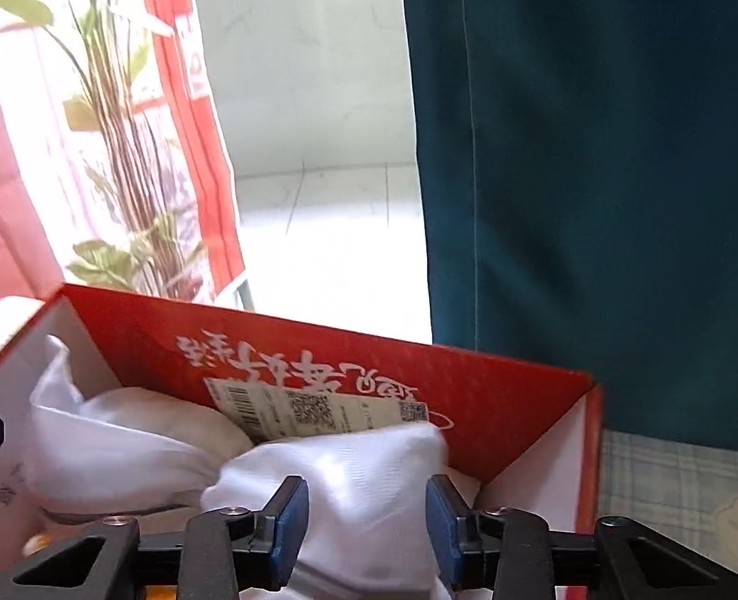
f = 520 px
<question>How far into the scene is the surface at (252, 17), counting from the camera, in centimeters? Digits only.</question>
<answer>163.2</answer>
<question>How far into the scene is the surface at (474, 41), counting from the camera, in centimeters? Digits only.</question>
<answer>24.2</answer>
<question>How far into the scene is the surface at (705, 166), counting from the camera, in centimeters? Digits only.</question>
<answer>22.2</answer>
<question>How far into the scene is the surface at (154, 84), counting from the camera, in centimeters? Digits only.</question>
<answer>73.4</answer>
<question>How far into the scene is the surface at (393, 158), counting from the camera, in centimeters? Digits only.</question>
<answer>193.6</answer>
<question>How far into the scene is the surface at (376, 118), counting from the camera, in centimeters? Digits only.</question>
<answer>184.9</answer>
